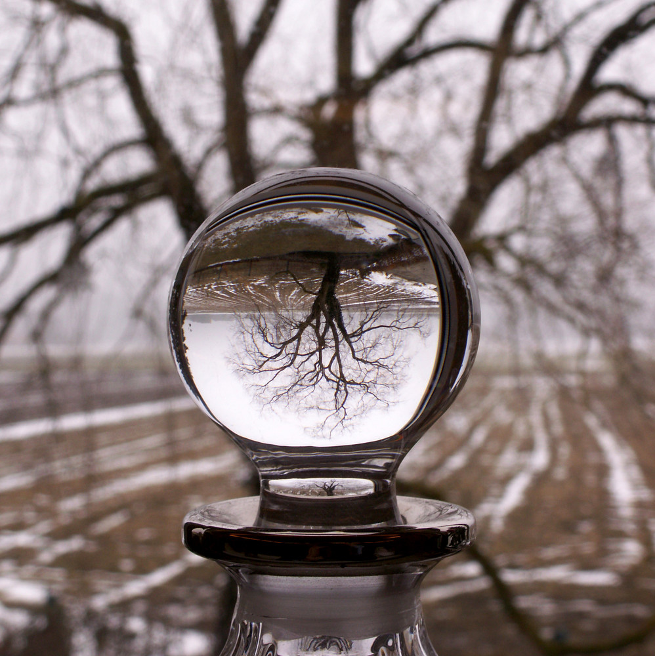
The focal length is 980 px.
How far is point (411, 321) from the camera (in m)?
0.17
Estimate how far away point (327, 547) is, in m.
0.16
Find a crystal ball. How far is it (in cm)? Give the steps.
Pixel: (324, 321)
Opposite edges: (282, 174), (366, 475)
Apparent span = sqrt((366 - 282)**2 + (475 - 174)**2) = 313 px
Actual span ~ 5.4 cm
Distance = focal length * actual span / apparent span = 980 * 5.4 / 313 = 16.9 cm
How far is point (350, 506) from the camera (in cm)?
17.2
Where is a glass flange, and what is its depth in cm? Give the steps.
Pixel: (328, 544)
Opposite edges: (184, 540), (474, 536)
Apparent span = sqrt((474 - 184)**2 + (540 - 536)**2) = 290 px
Actual span ~ 4.9 cm
Distance = focal length * actual span / apparent span = 980 * 4.9 / 290 = 16.6 cm
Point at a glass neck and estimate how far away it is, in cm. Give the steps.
Pixel: (327, 503)
Opposite edges: (259, 503), (397, 504)
Apparent span = sqrt((397 - 259)**2 + (504 - 503)**2) = 138 px
Actual span ~ 2.4 cm
Distance = focal length * actual span / apparent span = 980 * 2.4 / 138 = 17.0 cm
